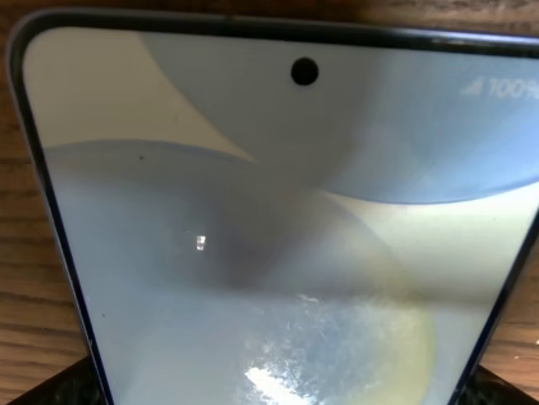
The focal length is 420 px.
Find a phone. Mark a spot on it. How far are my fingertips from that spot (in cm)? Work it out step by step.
Where the fingertips would meet: pixel (281, 378), depth ≈ 9.5 cm
Phone: pixel (302, 172), depth ≈ 5.8 cm
Ahead = object depth − fingertip depth = 5.8 − 9.5 = -3.7 cm
Right of the fingertips ≈ 0.3 cm
Down from the fingertips ≈ -4.2 cm
Total distance = √(ahead² + right² + down²) = √((-3.7)² + 0.3² + (-4.2)²) = 5.6 cm
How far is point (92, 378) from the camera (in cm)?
8.5
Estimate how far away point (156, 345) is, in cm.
7.6
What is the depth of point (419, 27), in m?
0.055
